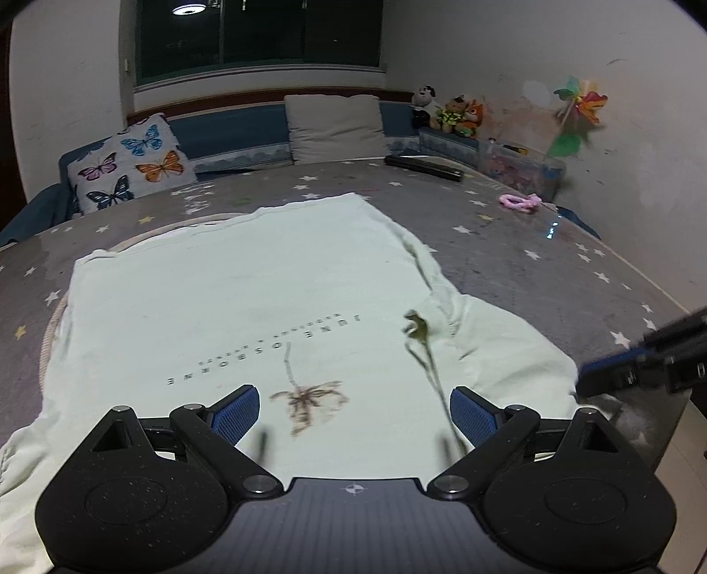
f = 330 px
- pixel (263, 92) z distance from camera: 1838 mm.
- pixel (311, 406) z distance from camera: 193 mm.
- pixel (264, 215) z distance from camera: 400 mm.
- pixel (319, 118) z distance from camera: 1633 mm.
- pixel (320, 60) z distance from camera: 2170 mm.
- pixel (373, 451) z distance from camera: 172 mm.
